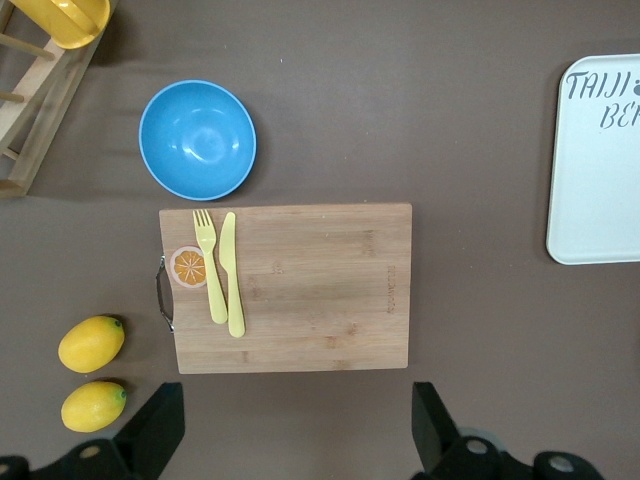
Input: how far away is the spot at <516, 269> from the camera in this shot
Answer in mm. Just the number.
Output: 535
Input: If I'm looking through this camera, how far away is the spot at <443, 374> (mm)? Just the number.
Output: 569
Input: Is the spot at <149, 381> in excess of 200 millimetres from the lens?
Output: Yes
Input: From the viewpoint of this shot, is the spot at <565, 108> under 300 millimetres away?
Output: No
Input: Less than 400 millimetres between the lens and the spot at <171, 328>?
Output: No
